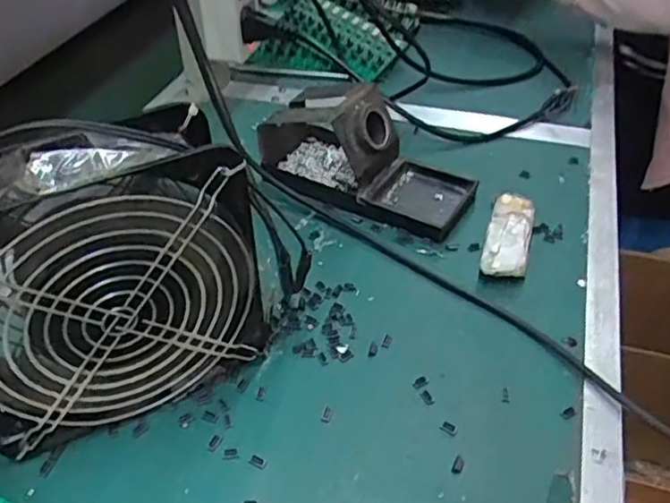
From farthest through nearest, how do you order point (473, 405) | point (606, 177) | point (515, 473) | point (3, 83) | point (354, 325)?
point (3, 83) > point (606, 177) > point (354, 325) > point (473, 405) > point (515, 473)

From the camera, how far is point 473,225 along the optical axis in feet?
1.554

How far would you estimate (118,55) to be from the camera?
2.024 ft

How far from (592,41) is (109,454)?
67.0 centimetres

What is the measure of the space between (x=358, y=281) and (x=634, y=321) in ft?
2.252

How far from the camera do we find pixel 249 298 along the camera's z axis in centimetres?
35.8

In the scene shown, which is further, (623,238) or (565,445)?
(623,238)

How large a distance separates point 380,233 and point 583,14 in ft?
1.201

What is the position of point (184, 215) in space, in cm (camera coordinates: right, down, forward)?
(-7.0, -1.7, 30.0)

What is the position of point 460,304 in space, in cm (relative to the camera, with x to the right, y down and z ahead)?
(8.1, 3.4, 41.8)

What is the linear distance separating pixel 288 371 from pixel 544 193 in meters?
0.253

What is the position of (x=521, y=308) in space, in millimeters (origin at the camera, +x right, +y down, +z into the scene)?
(121, 37, 418)

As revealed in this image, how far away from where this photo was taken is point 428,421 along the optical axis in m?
0.357

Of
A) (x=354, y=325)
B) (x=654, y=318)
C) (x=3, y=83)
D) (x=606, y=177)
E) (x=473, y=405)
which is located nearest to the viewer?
(x=473, y=405)

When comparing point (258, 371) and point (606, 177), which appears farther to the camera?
point (606, 177)

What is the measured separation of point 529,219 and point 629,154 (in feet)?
2.039

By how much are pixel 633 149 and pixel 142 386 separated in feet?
2.885

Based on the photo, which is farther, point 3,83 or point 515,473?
point 3,83

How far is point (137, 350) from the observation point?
332 mm

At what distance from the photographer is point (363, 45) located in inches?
25.46

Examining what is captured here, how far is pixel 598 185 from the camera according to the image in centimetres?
51.3

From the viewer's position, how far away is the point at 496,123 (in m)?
0.591

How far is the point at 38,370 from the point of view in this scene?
309mm
